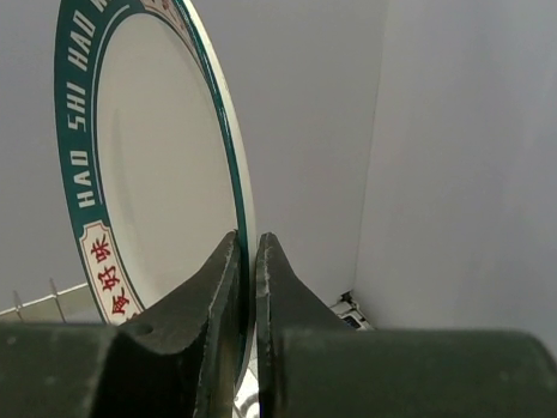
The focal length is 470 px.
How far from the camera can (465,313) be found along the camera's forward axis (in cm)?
68.9

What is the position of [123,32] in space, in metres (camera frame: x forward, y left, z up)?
(0.209, 0.070, 0.080)

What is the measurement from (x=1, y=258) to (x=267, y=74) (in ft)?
1.26

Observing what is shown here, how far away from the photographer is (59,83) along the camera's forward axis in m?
0.24

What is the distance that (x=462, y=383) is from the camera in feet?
0.10

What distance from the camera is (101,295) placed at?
25.7 cm

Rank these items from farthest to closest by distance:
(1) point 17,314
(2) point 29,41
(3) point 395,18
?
1. (3) point 395,18
2. (2) point 29,41
3. (1) point 17,314

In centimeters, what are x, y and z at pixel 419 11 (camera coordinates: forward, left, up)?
(59.3, -18.1, 25.4)

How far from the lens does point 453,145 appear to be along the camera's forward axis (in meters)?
0.61

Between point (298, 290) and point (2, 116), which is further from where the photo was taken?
point (2, 116)

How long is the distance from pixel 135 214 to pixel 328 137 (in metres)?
0.49

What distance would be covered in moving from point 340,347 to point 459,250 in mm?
677

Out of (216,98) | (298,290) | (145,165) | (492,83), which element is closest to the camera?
(298,290)

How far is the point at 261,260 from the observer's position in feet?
0.39

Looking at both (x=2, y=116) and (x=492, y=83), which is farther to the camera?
(x=492, y=83)

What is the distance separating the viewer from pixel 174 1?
13.8cm

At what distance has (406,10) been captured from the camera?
609mm

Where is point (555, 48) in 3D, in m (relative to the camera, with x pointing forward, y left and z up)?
(0.464, -0.277, 0.161)

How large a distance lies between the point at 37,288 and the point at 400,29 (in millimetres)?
575

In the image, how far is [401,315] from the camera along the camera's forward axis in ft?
2.70

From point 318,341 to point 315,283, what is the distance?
848 millimetres

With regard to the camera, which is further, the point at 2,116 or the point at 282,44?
the point at 282,44

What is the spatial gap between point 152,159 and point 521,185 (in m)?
0.47
